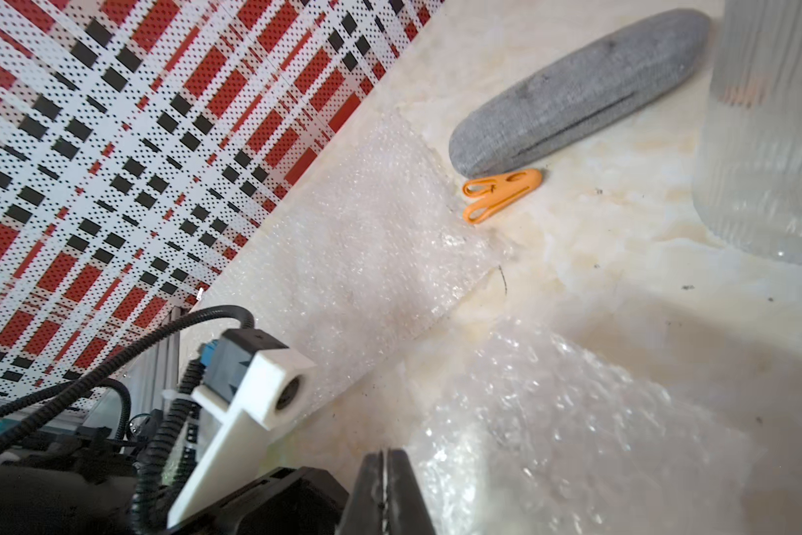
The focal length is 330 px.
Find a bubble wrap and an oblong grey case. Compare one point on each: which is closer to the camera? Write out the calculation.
Bubble wrap: pixel (372, 256), depth ≈ 31.7 cm
Oblong grey case: pixel (622, 70), depth ≈ 20.2 cm
Depths: 20.2 < 31.7
Closer: oblong grey case
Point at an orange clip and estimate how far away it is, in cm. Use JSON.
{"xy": [503, 188], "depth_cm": 24.3}
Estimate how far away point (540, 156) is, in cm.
24.6
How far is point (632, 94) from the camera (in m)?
0.206
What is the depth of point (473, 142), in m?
0.255
